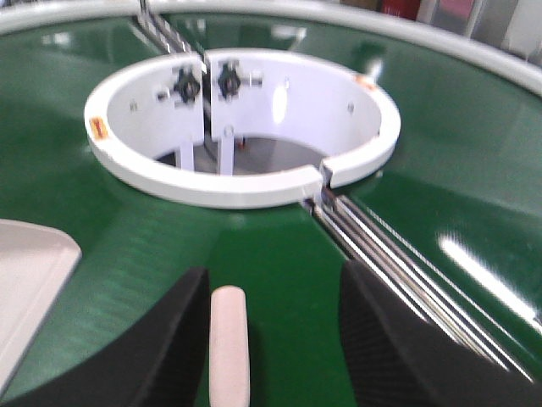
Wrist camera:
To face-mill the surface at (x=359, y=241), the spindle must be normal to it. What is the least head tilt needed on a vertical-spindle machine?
1°
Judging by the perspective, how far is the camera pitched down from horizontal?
40°
